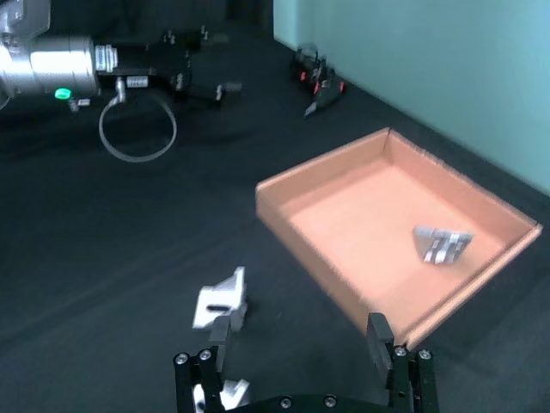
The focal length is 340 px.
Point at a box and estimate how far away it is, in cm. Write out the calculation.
Position in the image: (345, 210)
Endpoints: (335, 151), (469, 299)
Size in pixels = √((469 − 335)² + (299 − 151)²) = 200 px
Actual size ≈ 20.6 cm
Distance = focal length × actual size / size in pixels = 340 × 20.6 / 200 = 35.0 cm
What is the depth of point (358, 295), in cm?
26.6
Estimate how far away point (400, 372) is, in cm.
12.7
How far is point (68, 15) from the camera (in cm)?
72.2
